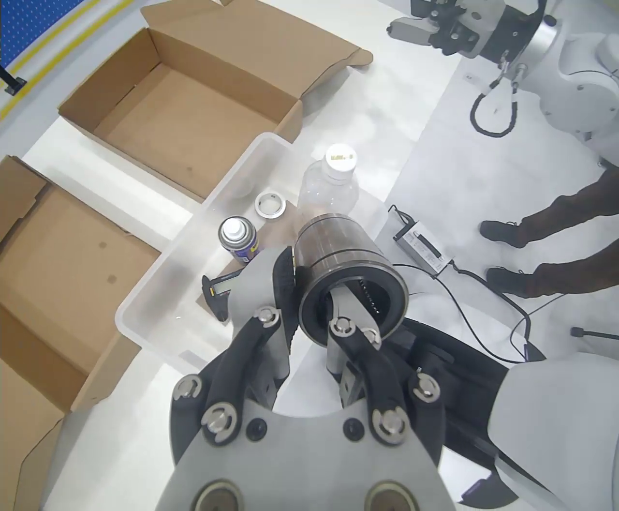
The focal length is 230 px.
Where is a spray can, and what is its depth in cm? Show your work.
Position in the image: (237, 233)
Opposite edges: (228, 250), (253, 224)
Apparent size = sqrt((253 - 228)^2 + (250 - 224)^2) = 36 px
Real size: about 4.1 cm
Distance from the camera = focal length * real size / apparent size = 230 * 4.1 / 36 = 26.2 cm
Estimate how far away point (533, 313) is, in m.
1.053
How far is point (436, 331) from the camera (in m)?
0.741
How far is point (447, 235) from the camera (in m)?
1.148
